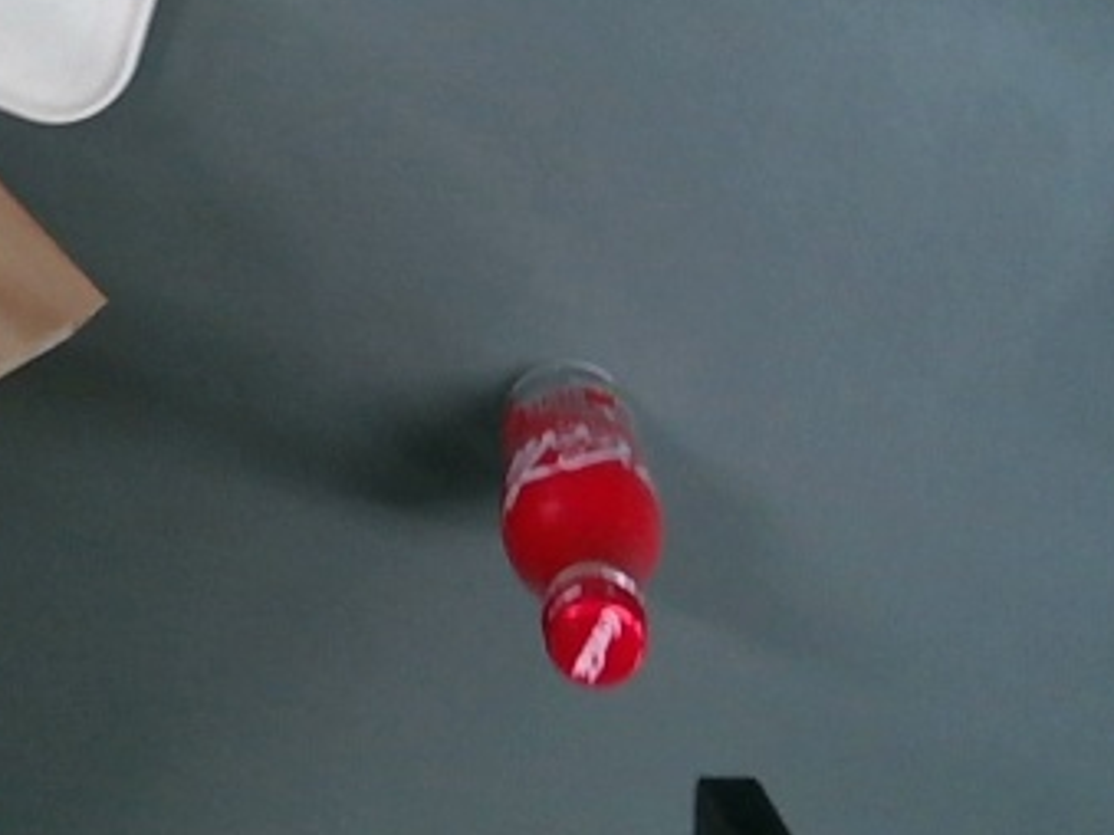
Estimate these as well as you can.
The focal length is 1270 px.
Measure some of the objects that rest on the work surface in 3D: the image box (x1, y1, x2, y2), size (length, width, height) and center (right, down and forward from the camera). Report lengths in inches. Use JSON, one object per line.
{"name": "red soda bottle", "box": [503, 362, 664, 687], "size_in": [1.9, 1.6, 7.4], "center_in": [0.2, 0.8, 16.9]}

